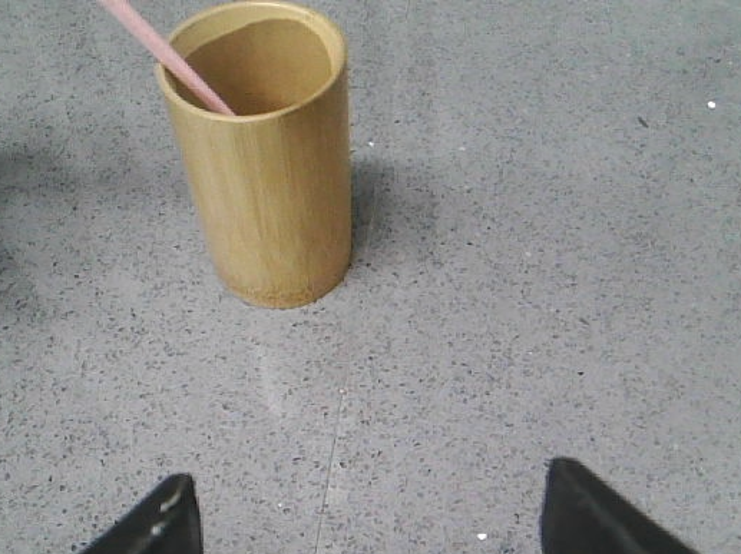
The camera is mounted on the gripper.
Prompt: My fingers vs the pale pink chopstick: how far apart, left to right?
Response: 7.5 cm to the left

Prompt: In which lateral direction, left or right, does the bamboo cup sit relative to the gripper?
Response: Left

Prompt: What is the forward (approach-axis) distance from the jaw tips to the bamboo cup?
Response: 20.4 cm

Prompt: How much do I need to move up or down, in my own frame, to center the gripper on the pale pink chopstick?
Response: 5.9 cm up

